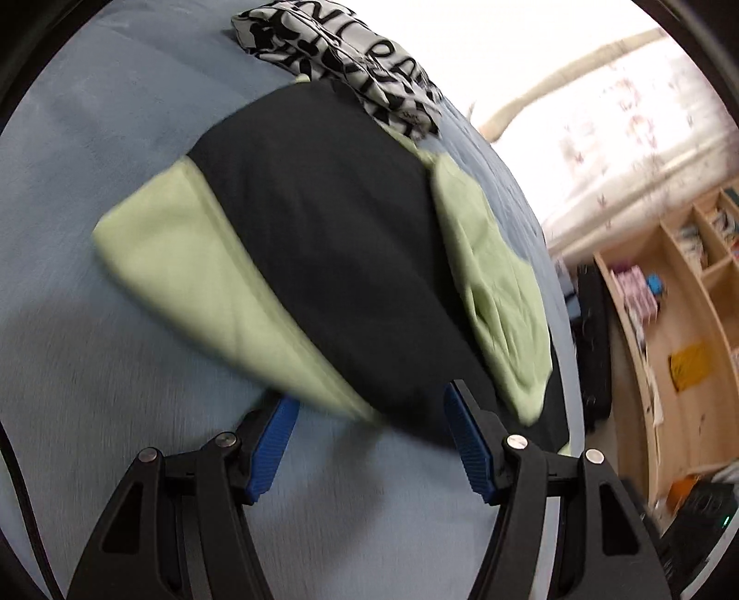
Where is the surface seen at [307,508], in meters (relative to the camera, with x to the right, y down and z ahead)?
(-0.025, 0.081, 0.096)

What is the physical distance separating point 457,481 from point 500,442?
4.47 inches

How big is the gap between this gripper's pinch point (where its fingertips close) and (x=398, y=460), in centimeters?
4.8

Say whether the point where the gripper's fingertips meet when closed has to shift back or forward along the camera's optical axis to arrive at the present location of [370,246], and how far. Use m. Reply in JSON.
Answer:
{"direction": "forward", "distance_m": 0.029}

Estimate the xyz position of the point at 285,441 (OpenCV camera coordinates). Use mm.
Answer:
(-32, 50, 100)

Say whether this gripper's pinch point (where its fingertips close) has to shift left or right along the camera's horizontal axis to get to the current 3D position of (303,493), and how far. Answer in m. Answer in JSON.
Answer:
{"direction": "left", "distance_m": 0.026}

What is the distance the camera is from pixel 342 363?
124 millimetres

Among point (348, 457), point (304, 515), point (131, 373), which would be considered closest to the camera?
point (131, 373)

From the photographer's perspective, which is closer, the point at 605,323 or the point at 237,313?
the point at 237,313

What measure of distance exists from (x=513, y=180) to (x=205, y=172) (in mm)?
1251

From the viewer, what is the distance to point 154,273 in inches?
3.18

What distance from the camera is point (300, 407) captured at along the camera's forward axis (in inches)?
4.51

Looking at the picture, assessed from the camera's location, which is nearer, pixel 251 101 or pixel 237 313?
pixel 237 313

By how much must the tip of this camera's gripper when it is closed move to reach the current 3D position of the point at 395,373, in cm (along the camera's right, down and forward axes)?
(1.5, -0.5, 1.1)

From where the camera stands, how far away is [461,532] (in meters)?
0.146

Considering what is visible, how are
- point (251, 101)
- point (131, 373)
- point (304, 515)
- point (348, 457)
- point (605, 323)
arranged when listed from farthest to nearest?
point (605, 323)
point (251, 101)
point (348, 457)
point (304, 515)
point (131, 373)

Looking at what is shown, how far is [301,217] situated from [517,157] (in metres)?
1.357

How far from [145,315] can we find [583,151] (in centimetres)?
161.7

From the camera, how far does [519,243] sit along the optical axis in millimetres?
595

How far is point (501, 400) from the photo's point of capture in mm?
216

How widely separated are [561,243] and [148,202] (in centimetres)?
165.0

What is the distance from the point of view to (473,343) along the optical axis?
202 mm

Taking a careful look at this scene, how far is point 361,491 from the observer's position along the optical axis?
11.6 cm

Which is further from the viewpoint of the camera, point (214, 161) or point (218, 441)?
point (214, 161)

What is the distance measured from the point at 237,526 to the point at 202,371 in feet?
0.200

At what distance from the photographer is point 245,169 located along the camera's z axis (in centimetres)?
11.9

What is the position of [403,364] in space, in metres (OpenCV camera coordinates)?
(0.019, 0.027, 0.147)
